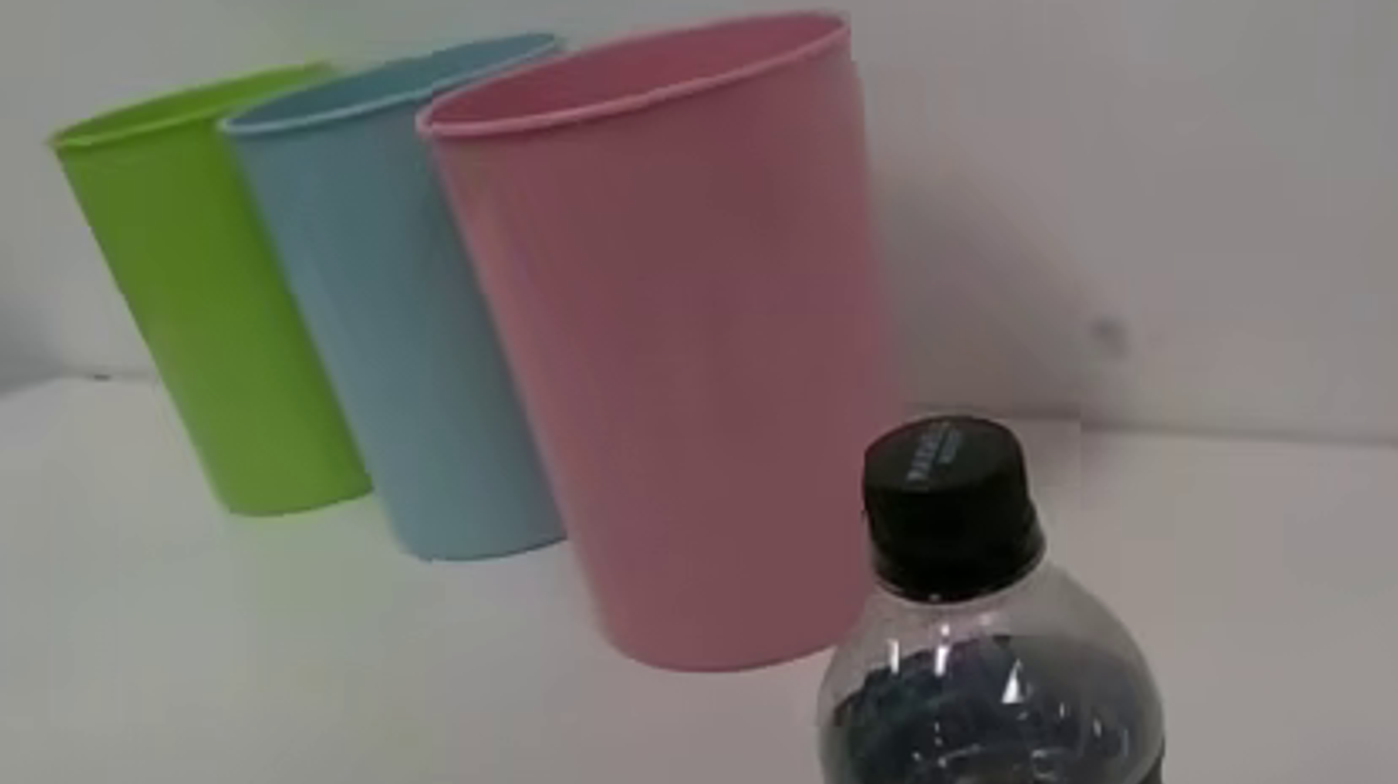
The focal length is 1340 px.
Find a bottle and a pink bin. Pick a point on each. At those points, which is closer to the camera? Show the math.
Bottle: pixel (994, 768), depth ≈ 23.9 cm
Pink bin: pixel (690, 302), depth ≈ 45.2 cm
Compare the depths: 23.9 < 45.2
Answer: bottle
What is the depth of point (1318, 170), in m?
0.539
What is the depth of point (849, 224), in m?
0.478
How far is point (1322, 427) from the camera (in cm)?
59.2
